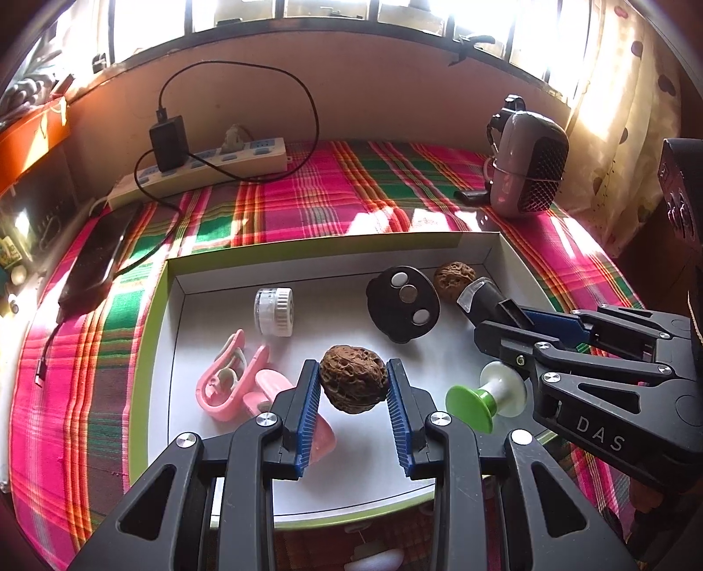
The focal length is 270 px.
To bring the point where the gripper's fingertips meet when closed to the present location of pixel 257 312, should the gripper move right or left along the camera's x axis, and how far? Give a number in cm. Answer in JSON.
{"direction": "left", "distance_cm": 4.8}

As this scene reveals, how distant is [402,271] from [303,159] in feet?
0.835

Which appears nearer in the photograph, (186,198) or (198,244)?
(198,244)

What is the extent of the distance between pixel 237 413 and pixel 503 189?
310mm

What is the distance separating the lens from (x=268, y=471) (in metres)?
0.063

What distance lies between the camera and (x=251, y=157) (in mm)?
274

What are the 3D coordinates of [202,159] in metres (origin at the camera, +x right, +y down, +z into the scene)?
(-0.191, -0.179, 0.277)

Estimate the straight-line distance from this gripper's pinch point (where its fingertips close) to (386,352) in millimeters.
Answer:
31

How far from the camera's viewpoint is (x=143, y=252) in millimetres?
196

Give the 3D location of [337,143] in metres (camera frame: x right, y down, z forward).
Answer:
(-0.022, -0.242, 0.375)

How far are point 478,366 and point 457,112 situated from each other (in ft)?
1.505

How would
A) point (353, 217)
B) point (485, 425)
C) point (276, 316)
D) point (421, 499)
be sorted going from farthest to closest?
point (353, 217) > point (276, 316) > point (485, 425) > point (421, 499)

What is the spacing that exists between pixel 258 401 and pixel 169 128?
0.325 meters

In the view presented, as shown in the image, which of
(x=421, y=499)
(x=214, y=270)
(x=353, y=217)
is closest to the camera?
(x=421, y=499)

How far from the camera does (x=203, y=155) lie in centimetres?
28.6

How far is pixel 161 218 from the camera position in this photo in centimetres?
23.4

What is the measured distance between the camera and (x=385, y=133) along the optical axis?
39.8cm

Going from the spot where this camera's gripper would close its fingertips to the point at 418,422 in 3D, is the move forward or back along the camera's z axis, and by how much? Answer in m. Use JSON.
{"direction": "back", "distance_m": 0.054}

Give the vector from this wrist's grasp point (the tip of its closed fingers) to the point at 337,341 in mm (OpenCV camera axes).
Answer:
(-8, -10, 25)

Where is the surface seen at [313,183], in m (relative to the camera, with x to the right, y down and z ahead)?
(-0.042, -0.128, 0.281)

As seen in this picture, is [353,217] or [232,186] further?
[232,186]

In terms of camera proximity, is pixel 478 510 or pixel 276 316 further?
pixel 276 316

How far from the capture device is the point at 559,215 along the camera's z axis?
319mm

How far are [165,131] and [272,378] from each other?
320 millimetres

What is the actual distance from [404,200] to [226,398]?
246mm

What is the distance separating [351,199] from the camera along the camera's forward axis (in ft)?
0.852

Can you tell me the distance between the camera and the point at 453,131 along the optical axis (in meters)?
0.410
